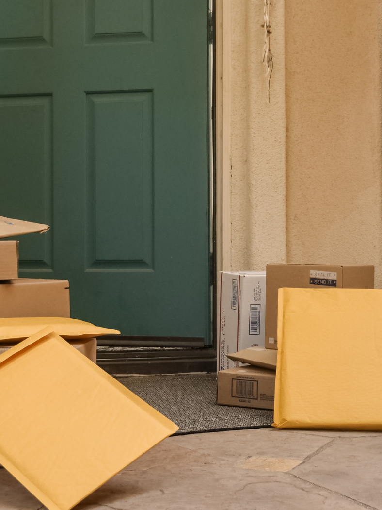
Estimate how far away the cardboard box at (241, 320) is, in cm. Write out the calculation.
Edges: (239, 271), (236, 366)
Physical size ≈ 29.8 cm
Size in the image = √((239 − 236)² + (366 − 271)²) = 95 px
Focal length ≈ 660 px
Depth = focal length × physical size ÷ size in the image = 660 × 29.8 ÷ 95 = 207.0 cm
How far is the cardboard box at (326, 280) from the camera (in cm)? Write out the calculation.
Edges: (265, 287), (373, 287)
Physical size ≈ 30.9 cm
Size in the image = 373 − 265 = 108 px
Depth = focal length × physical size ÷ size in the image = 660 × 30.9 ÷ 108 = 188.8 cm
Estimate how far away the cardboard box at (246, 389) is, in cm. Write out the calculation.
Edges: (217, 387), (274, 387)
Physical size ≈ 15.3 cm
Size in the image = 274 − 217 = 57 px
Depth = focal length × physical size ÷ size in the image = 660 × 15.3 ÷ 57 = 177.2 cm
